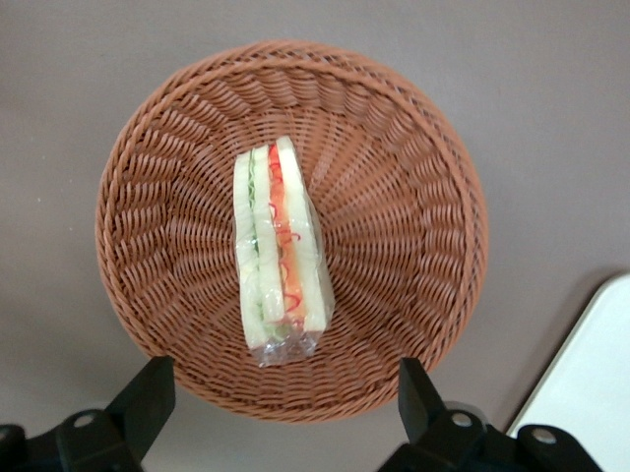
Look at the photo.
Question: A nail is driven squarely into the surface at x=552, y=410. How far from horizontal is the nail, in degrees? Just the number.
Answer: 89

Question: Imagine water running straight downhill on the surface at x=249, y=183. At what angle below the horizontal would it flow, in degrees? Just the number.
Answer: 45

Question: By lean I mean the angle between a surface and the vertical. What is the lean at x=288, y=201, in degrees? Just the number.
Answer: 48

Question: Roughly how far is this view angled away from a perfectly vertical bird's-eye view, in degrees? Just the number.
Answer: 13

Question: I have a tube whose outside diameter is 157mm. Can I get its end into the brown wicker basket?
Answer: yes

